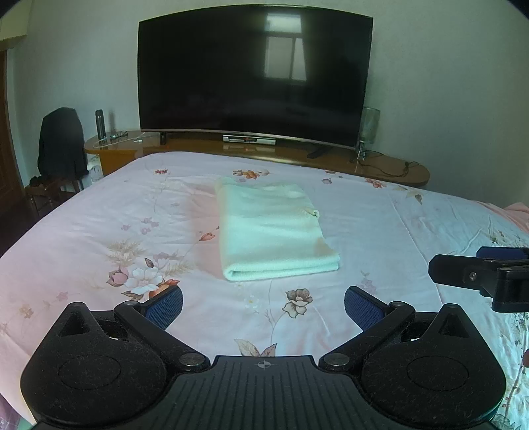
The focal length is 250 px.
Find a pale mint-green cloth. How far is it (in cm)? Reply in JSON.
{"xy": [270, 235], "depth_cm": 42.2}
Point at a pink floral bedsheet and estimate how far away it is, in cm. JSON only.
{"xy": [140, 232], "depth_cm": 43.8}
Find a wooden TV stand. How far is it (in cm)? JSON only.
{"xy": [116, 155], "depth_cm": 118.8}
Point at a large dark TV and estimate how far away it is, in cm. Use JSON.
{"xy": [254, 70], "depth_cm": 99.8}
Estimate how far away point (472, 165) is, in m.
1.21
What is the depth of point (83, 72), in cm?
125.8
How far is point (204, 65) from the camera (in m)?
1.00
